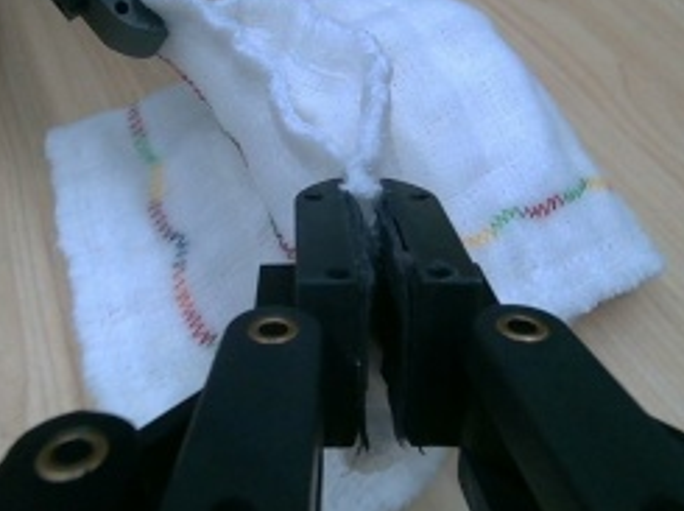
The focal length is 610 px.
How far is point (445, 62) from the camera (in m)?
0.162
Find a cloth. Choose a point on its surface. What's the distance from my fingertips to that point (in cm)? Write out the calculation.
Where the fingertips would meet: at (359, 233), depth ≈ 11.2 cm
Cloth: at (358, 82), depth ≈ 11.5 cm
Forward = object depth - fingertip depth = 11.5 - 11.2 = 0.3 cm
Right of the fingertips ≈ 0.0 cm
Down from the fingertips ≈ -2.8 cm
Straight-line distance = sqrt(forward^2 + right^2 + down^2) = sqrt(0.3^2 + 0.0^2 + (-2.8)^2) = 2.8 cm
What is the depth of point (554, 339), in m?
0.067
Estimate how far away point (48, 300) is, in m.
0.170
